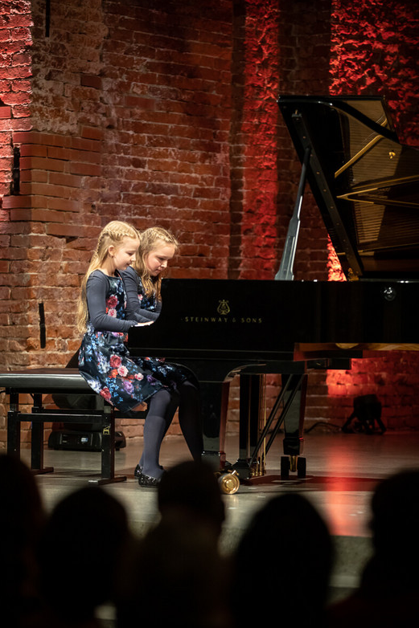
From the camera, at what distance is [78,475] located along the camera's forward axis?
947 centimetres

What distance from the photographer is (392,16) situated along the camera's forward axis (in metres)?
14.3

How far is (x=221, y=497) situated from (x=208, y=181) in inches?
424

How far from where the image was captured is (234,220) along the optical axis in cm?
1417

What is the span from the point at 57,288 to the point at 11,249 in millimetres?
421

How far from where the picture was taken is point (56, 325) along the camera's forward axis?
40.9 ft

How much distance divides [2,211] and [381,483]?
949cm

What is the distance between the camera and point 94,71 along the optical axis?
12.7 meters

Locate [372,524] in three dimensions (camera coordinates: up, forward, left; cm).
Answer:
(-35, 306, -27)

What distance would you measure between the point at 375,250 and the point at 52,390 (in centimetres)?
175

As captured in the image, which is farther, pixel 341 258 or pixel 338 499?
pixel 341 258

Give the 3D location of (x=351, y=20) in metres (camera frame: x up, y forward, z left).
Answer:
(2.25, 14.18, -1.08)

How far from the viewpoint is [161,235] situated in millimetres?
9291

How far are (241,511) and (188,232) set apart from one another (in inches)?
274

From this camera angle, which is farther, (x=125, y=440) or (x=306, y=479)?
(x=125, y=440)

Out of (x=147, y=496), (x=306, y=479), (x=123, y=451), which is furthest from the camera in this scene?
(x=123, y=451)

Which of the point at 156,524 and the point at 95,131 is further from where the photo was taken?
the point at 95,131

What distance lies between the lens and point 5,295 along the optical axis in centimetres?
1236

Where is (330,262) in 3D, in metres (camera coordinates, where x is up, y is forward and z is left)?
(0.40, 14.32, -0.93)

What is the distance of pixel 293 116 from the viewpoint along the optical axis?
8461mm

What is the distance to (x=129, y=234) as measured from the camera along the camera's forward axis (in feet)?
29.1

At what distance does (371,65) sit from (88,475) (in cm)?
589

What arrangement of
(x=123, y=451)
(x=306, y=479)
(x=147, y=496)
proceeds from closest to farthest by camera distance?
(x=147, y=496), (x=306, y=479), (x=123, y=451)
